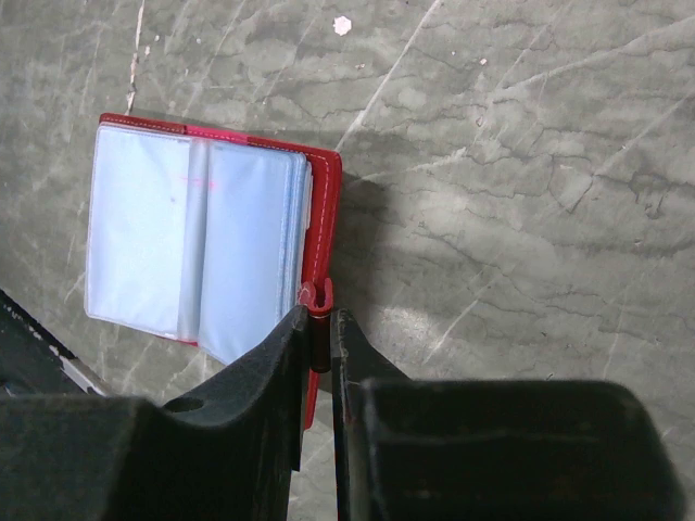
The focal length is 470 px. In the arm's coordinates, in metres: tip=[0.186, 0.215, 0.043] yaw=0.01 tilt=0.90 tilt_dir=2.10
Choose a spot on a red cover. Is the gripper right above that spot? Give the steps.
Red cover: at (316, 295)
Where the gripper would land: (375, 297)
Error right in the image ≈ -0.015 m
Error up in the image ≈ 0.002 m
Image right, in the arm's axes = (cos(yaw), sin(yaw)) = (cos(0.01), sin(0.01)) = (1.000, 0.010)
Image up, in the arm's axes = (-sin(yaw), cos(yaw)) = (-0.010, 1.000)
Move = error right × image right + error up × image up = -0.015 × (1.000, 0.010) + 0.002 × (-0.010, 1.000) = (-0.015, 0.002) m
New position = tip + move = (0.186, 0.215) + (-0.015, 0.002) = (0.171, 0.217) m
Distance to move = √((-0.015)² + 0.002²) = 0.015 m
Lined up (within 0.02 m)? 0.015 < 0.02, so yes
